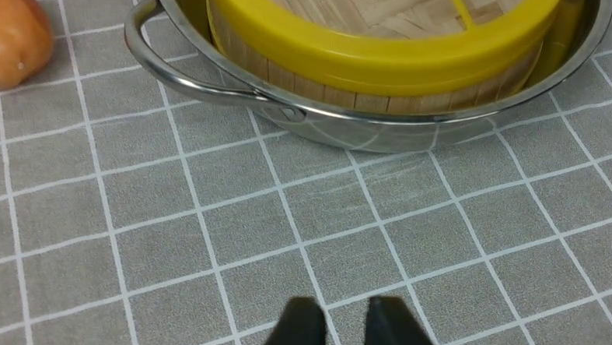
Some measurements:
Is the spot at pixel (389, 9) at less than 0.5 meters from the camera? yes
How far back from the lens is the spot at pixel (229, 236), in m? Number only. 0.379
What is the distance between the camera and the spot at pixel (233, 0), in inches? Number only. 14.3
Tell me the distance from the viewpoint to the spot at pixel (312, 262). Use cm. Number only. 37.2
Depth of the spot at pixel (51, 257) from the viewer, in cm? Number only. 36.7
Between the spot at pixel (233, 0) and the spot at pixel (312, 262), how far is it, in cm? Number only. 14.2
